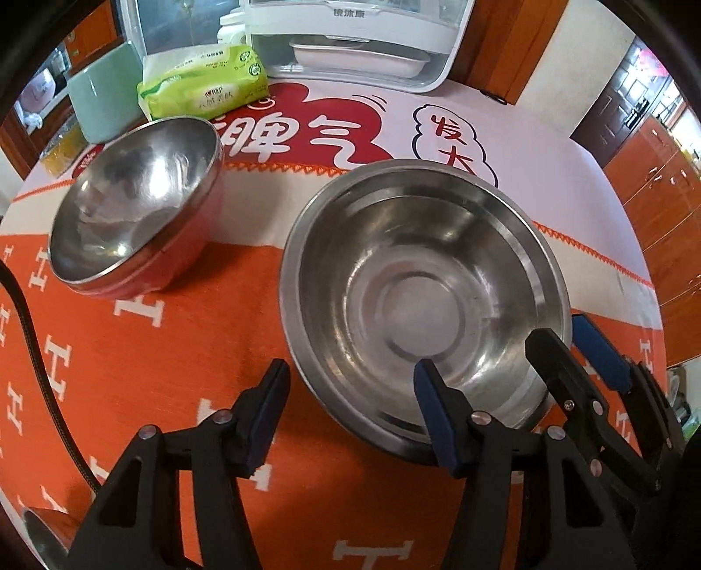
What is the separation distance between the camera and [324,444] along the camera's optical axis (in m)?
0.126

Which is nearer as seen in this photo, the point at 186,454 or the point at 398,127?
the point at 186,454

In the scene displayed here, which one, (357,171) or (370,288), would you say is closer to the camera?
(357,171)

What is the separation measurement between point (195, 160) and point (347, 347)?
135 millimetres

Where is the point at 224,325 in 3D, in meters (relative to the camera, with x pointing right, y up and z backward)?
(-0.070, -0.015, -0.142)

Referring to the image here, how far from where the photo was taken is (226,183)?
17.9 cm

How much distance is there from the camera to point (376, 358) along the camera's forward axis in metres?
0.145

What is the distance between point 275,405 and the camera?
0.094 metres

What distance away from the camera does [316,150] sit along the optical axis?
20.1 centimetres

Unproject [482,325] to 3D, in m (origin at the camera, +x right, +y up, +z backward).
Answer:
(0.082, -0.017, -0.151)

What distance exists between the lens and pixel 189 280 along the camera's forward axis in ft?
0.487

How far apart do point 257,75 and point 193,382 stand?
0.281 metres

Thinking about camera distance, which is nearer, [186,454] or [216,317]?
[186,454]

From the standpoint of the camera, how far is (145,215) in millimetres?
131

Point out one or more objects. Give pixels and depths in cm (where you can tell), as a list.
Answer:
- large steel bowl [423, 302]: 15.9 cm
- tablecloth [145, 364]: 12.6 cm
- green tissue pack [204, 83]
- pale green mug [105, 96]
- smaller red-sided bowl [136, 206]: 12.6 cm

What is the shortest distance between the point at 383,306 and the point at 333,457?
89 millimetres

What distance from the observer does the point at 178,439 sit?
0.215ft

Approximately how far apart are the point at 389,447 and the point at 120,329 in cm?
17.4
